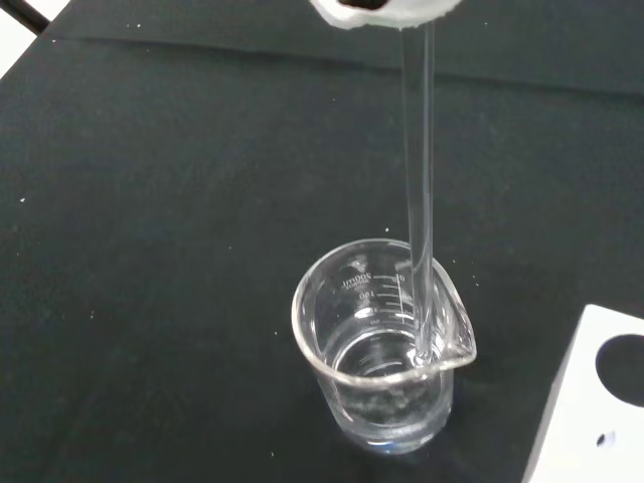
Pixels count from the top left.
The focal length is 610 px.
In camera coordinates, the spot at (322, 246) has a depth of 0.392 m.
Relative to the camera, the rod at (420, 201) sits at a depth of 0.399 m.
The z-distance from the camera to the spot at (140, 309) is 0.385 m.
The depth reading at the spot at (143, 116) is 0.485 m.
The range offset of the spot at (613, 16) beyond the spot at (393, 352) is 0.140 m.
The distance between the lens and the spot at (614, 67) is 0.443 m.
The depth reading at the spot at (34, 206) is 0.447 m.
